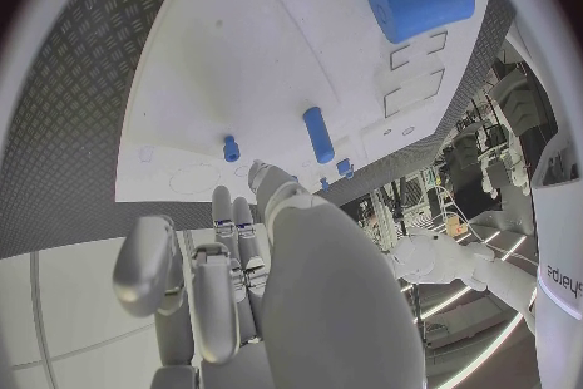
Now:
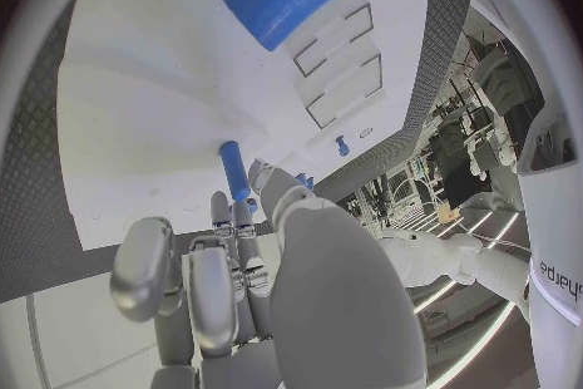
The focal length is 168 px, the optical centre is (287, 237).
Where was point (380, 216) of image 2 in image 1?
[396, 217]
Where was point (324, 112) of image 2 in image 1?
[392, 103]
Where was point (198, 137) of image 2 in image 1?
[293, 92]
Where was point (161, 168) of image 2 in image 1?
[244, 113]
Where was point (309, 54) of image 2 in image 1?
[400, 54]
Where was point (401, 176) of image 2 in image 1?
[414, 183]
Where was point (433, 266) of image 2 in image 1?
[451, 268]
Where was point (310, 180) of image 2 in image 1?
[351, 167]
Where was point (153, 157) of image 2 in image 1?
[244, 96]
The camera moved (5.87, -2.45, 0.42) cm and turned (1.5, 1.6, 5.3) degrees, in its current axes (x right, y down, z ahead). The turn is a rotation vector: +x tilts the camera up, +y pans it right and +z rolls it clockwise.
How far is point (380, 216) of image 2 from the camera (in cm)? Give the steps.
In image 1: (396, 217)
Lens distortion: too large to triangulate
Estimated depth ≈ 75.2 cm
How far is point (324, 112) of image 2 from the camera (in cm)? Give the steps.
In image 1: (392, 103)
Lens distortion: too large to triangulate
Estimated depth ≈ 12.7 cm
